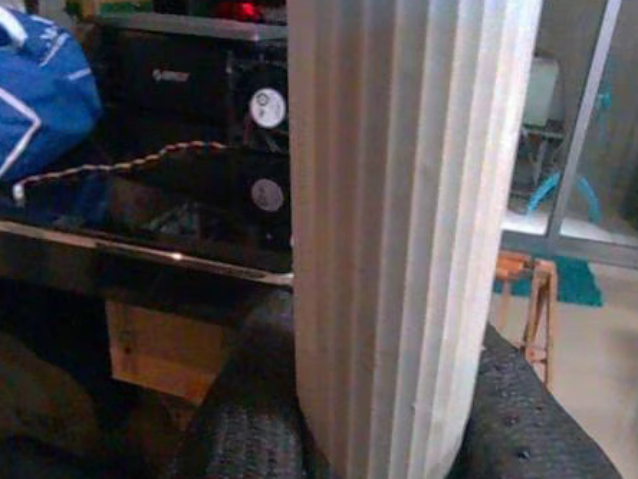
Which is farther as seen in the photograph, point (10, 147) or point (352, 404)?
point (10, 147)

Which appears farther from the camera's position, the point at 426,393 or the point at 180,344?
the point at 180,344

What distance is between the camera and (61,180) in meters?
0.694

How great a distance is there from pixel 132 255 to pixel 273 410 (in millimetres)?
505

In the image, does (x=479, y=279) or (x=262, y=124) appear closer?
(x=479, y=279)

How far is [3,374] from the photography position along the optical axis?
95.7 centimetres

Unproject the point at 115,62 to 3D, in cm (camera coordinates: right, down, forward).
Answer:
(-35.0, -30.3, 101.6)

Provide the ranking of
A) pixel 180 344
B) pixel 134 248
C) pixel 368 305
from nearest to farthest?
pixel 368 305 < pixel 134 248 < pixel 180 344

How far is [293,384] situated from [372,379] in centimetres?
1.5

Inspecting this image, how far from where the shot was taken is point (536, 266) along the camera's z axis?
1.051 meters

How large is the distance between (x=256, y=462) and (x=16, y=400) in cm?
107.3

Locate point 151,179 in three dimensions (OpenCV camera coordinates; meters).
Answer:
(-0.208, -0.074, 0.726)

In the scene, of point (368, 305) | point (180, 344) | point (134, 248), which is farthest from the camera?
point (180, 344)

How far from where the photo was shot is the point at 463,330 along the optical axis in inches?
2.41

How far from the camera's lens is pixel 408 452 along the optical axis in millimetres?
64

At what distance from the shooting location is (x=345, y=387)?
0.061m

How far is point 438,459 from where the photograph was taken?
0.218 feet

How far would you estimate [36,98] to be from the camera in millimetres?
693

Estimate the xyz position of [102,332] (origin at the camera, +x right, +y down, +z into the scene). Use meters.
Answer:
(-0.297, 0.128, 0.787)

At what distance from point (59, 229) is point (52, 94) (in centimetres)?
23.8

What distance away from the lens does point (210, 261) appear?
0.522 m

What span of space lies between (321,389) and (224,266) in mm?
463

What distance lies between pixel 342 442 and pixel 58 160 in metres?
0.788
